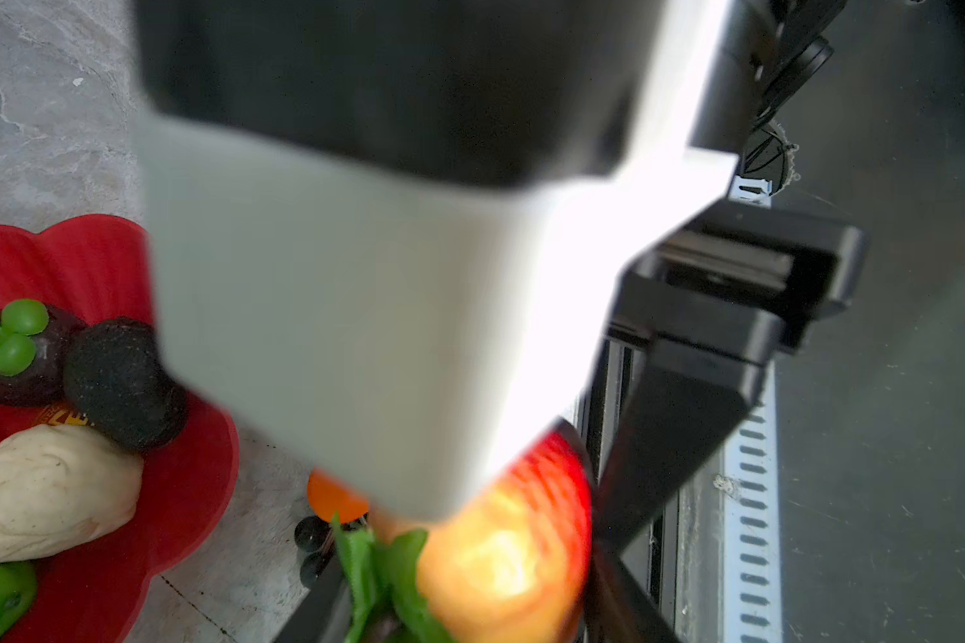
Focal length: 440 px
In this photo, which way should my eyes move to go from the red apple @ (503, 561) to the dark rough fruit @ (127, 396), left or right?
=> left
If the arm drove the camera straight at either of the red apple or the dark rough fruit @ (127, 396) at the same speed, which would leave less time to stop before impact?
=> the red apple
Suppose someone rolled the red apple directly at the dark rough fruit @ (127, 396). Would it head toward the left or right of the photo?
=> left
